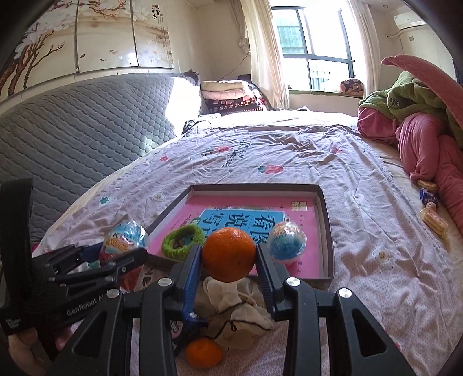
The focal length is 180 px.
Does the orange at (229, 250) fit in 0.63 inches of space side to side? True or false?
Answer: False
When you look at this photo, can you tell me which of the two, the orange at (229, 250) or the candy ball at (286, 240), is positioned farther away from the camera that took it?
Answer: The candy ball
